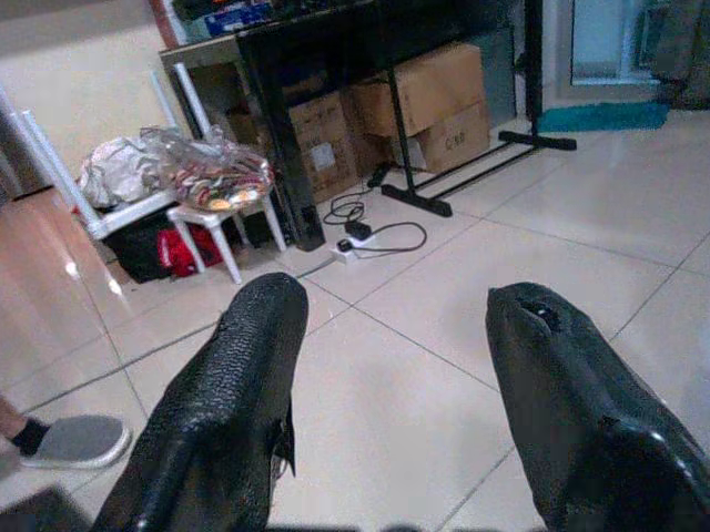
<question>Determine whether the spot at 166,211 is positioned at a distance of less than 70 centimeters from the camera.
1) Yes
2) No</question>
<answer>2) No</answer>
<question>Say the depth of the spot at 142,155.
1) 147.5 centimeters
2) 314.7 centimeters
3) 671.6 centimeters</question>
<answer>1) 147.5 centimeters</answer>
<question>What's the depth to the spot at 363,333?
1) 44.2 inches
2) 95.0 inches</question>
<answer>1) 44.2 inches</answer>
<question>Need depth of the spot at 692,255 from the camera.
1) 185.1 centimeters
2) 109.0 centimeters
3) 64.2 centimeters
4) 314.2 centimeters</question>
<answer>2) 109.0 centimeters</answer>
